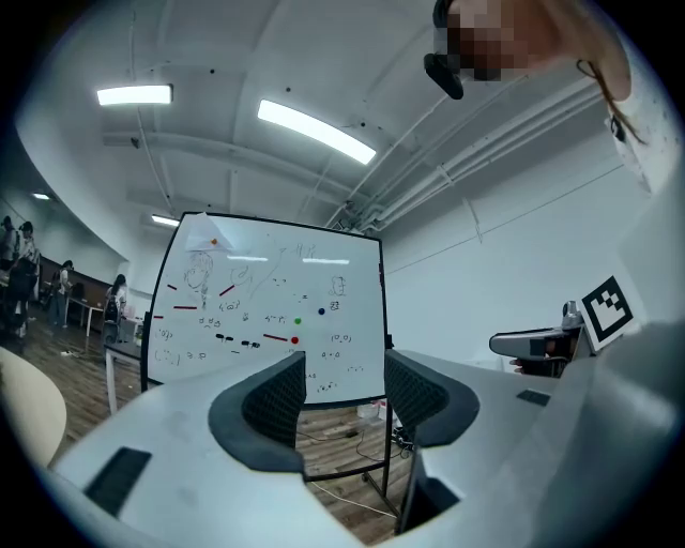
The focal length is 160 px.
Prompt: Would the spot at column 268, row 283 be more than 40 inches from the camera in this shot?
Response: No

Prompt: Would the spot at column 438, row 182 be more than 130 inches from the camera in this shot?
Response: No

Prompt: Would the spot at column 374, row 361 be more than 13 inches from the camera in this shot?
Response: Yes

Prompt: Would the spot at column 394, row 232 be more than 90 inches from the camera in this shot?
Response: Yes

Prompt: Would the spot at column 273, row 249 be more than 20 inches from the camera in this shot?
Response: Yes

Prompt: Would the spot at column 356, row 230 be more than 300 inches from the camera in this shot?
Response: No

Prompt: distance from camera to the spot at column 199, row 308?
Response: About 22.3 inches from the camera.

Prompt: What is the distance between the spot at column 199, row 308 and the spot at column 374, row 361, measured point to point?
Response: I'd say 33.6 inches.

